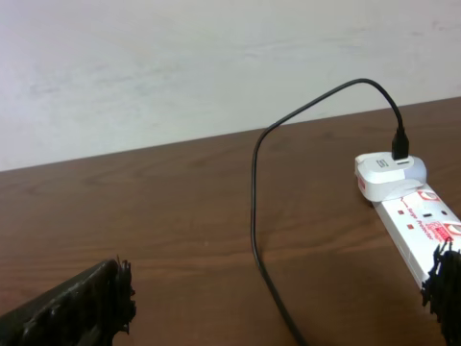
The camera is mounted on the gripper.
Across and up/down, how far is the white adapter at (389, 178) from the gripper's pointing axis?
The sideways and vertical offset from the gripper's axis to the white adapter at (389, 178) is 126 millimetres to the right and 77 millimetres down.

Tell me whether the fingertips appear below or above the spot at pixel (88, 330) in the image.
In the image, the fingertips are above the spot at pixel (88, 330).

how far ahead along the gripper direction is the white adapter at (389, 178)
Something like 236 millimetres.

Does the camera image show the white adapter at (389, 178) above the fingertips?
Yes.

